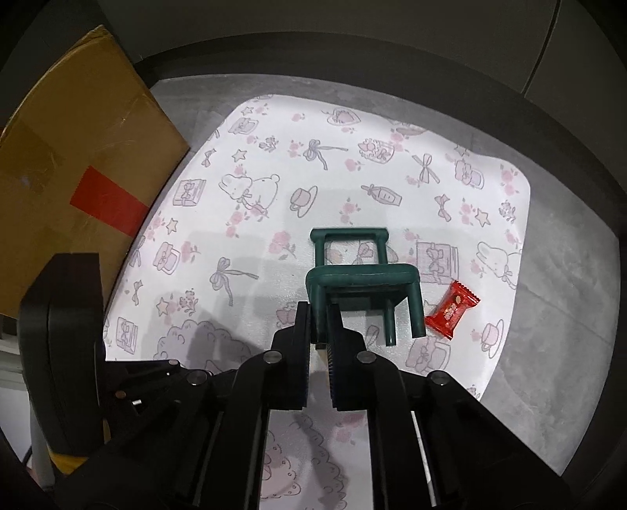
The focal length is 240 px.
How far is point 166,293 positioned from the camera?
21.8 cm

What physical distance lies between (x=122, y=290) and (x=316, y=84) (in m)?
0.38

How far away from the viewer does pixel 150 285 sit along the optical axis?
22.5 cm

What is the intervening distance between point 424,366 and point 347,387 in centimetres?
10.0

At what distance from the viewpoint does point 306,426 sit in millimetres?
150

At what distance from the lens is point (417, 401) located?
0.07 metres

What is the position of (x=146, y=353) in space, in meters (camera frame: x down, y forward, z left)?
(0.102, 0.203, 0.176)

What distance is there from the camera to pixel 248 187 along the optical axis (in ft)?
0.79

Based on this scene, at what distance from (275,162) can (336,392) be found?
0.23 metres

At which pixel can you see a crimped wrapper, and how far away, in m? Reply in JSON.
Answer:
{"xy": [452, 310], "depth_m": 0.143}

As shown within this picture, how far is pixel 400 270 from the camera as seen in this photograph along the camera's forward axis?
0.438 feet

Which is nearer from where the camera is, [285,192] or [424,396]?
[424,396]

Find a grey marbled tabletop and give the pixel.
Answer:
[549,314]

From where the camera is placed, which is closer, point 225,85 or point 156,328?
point 156,328

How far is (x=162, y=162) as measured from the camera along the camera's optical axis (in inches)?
9.62

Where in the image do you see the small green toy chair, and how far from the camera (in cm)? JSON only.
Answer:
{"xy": [363, 286], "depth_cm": 13.6}

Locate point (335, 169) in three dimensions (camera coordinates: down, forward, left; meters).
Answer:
(-0.087, 0.226, -0.025)

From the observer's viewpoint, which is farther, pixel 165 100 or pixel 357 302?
pixel 165 100

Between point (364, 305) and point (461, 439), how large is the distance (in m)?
0.13

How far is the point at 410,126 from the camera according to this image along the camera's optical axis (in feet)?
0.73
